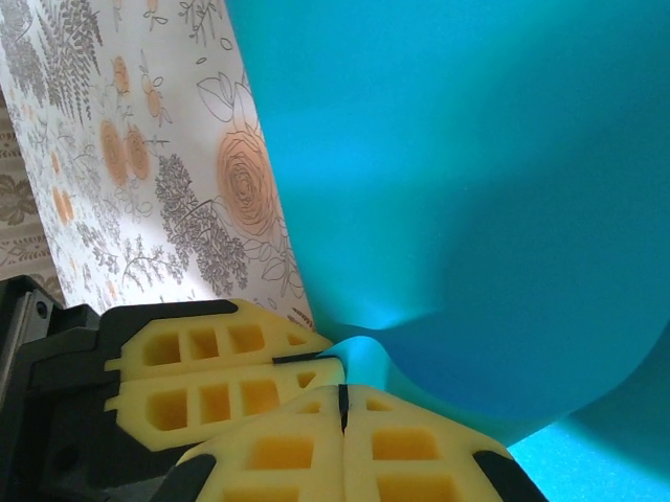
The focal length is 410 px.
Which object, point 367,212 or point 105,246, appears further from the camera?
point 105,246

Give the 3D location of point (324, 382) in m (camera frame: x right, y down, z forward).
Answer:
(-0.004, 0.039, 0.121)

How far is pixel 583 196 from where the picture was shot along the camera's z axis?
0.071 m

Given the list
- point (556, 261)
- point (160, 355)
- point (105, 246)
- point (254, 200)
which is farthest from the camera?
point (105, 246)

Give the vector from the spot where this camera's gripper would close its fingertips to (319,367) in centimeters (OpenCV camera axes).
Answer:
(-0.7, 0.0, 3.0)

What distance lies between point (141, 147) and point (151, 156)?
0.038 feet

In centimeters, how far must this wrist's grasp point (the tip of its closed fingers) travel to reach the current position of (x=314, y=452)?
2.9

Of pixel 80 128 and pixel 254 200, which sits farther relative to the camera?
pixel 80 128

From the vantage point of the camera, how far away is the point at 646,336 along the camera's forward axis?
69mm

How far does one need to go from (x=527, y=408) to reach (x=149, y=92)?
19.8 centimetres

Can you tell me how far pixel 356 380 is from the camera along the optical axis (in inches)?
4.91

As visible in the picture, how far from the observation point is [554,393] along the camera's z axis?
0.275ft

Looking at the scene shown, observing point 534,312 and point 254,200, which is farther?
point 254,200

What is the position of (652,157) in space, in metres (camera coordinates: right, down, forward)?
(0.049, -0.015, 0.063)

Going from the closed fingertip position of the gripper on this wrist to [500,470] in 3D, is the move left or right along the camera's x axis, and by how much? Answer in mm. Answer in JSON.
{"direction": "right", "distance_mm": 22}

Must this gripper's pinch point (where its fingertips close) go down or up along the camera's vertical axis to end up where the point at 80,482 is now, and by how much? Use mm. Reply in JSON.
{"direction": "down", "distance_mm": 17}

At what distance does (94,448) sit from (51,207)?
448 millimetres

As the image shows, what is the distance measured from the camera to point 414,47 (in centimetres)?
8.5

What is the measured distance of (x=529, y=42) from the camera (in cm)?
6.9

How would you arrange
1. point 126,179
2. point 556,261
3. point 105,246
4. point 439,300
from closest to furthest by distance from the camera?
point 556,261, point 439,300, point 126,179, point 105,246

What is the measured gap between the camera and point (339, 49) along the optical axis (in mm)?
100

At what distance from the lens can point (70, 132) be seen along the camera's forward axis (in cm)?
30.8

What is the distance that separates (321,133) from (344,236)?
1.16 inches

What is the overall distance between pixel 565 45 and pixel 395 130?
1.50 inches

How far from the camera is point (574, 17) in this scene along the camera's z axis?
6.4cm

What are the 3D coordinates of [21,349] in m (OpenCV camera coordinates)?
(-0.086, 0.027, 0.109)

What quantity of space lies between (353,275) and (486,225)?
4.5 cm
